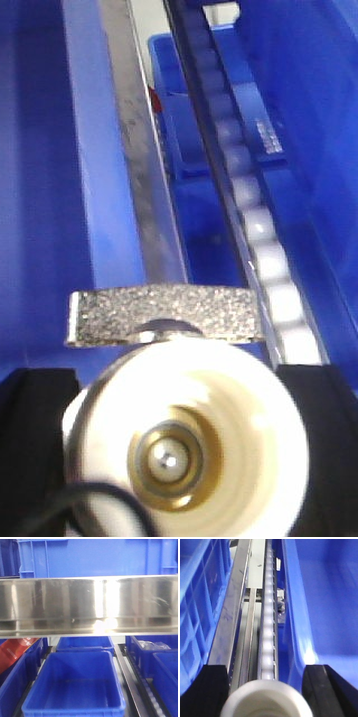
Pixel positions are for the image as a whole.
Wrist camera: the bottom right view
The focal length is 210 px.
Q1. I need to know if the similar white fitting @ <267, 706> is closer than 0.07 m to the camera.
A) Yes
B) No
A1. B)

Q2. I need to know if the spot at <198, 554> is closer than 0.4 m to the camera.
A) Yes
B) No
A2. A)

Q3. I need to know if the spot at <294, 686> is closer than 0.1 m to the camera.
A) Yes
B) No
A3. B)

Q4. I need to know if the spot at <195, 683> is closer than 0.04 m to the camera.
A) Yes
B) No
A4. B)

